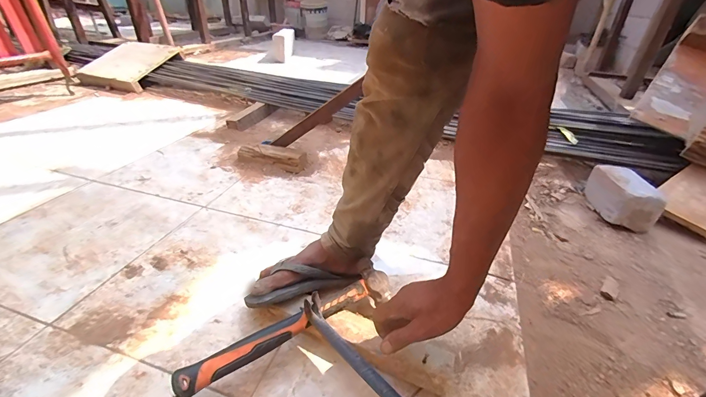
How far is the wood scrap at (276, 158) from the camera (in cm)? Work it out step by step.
Edge pixels: (240, 147), (307, 163)
Real size ≈ 23.0 cm
Size in pixels = √((307 − 240)² + (163 − 147)²) = 69 px
Focal length ≈ 330 px
Depth = focal length × real size ÷ size in pixels = 330 × 23.0 ÷ 69 = 110.0 cm
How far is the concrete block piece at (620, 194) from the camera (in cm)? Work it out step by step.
Edge pixels: (590, 173), (655, 222)
Real size ≈ 23.3 cm
Size in pixels = √((655 − 590)² + (222 − 173)²) = 81 px
Depth = focal length × real size ÷ size in pixels = 330 × 23.3 ÷ 81 = 94.9 cm
